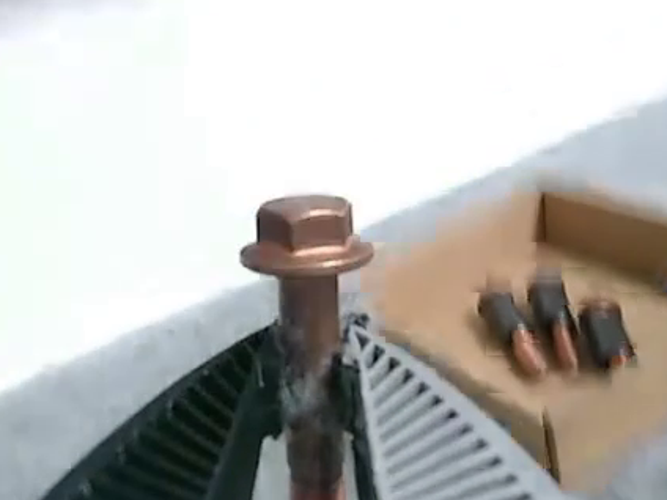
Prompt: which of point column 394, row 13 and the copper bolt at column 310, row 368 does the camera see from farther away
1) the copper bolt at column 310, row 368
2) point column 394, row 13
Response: 2)

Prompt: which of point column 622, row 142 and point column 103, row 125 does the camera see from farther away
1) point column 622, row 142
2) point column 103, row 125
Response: 1)

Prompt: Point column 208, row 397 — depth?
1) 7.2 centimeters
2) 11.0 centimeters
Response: 2)

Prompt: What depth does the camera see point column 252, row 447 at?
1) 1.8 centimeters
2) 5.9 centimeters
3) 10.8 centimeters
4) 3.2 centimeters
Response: 3)

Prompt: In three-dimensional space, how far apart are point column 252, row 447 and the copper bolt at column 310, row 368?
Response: 1.6 centimeters

